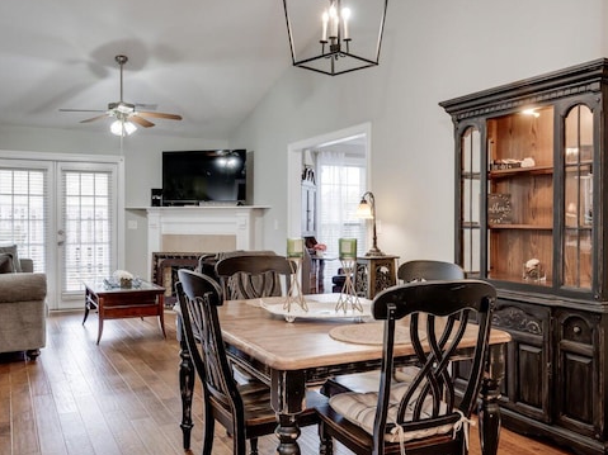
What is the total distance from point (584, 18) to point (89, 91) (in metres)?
5.07

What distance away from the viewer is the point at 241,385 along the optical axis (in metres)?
2.55

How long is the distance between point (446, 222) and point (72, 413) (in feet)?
9.27

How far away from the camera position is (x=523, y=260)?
347 cm

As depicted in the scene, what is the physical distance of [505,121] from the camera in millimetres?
3547

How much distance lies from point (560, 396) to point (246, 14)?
4.11m

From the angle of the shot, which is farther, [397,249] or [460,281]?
[397,249]

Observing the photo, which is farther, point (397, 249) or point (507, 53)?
point (397, 249)

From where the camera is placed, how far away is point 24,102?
6375 millimetres

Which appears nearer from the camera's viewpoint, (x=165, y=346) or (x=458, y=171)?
(x=458, y=171)

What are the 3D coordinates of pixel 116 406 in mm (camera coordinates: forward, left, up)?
(3621, 1223, -1165)

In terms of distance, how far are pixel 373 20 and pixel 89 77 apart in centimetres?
310

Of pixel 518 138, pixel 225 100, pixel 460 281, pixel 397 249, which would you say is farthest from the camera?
pixel 225 100

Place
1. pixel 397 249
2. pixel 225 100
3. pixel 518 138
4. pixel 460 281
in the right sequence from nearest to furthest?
pixel 460 281
pixel 518 138
pixel 397 249
pixel 225 100

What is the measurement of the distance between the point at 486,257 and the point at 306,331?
160 centimetres

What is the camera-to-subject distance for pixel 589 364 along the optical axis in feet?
9.28

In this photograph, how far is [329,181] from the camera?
8.38m

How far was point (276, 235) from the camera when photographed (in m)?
6.72

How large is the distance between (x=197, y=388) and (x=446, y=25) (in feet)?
10.4

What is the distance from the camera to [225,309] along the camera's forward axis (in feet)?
9.23

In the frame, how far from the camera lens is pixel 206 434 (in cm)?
249

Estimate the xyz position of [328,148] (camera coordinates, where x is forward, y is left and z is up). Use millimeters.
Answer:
(8254, -354, 1162)

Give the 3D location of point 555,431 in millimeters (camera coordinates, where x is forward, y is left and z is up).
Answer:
(2976, -1327, -1080)
